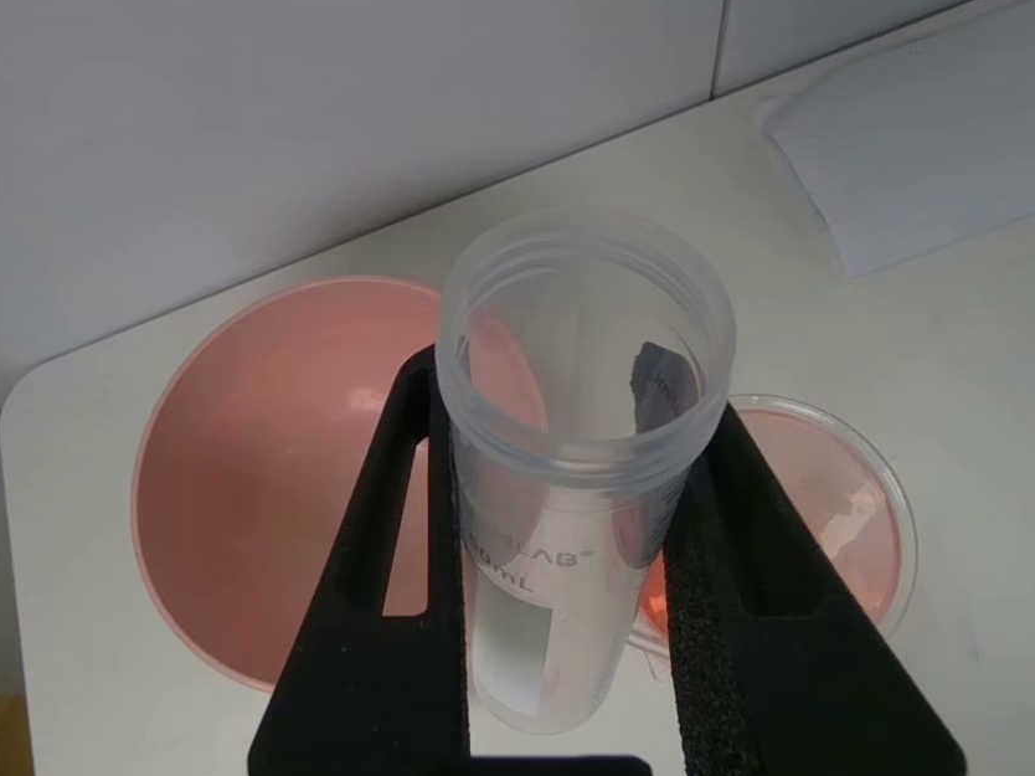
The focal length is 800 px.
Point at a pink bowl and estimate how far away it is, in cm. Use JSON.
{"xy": [267, 414], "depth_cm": 33.4}
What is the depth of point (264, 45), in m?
0.284
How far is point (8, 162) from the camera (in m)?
0.288
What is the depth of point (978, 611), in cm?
29.8
